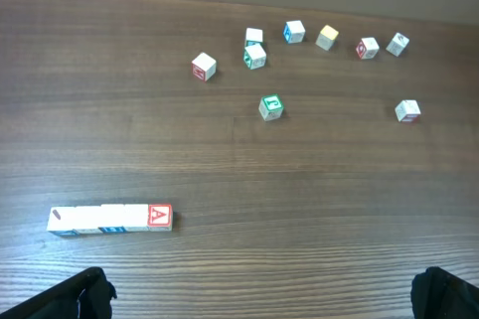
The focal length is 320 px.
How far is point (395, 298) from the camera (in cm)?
47.3
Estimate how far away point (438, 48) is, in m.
0.72
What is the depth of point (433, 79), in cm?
67.6
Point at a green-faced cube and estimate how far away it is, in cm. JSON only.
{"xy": [271, 105], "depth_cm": 53.7}
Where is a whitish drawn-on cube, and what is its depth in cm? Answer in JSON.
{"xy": [203, 65], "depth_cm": 54.7}
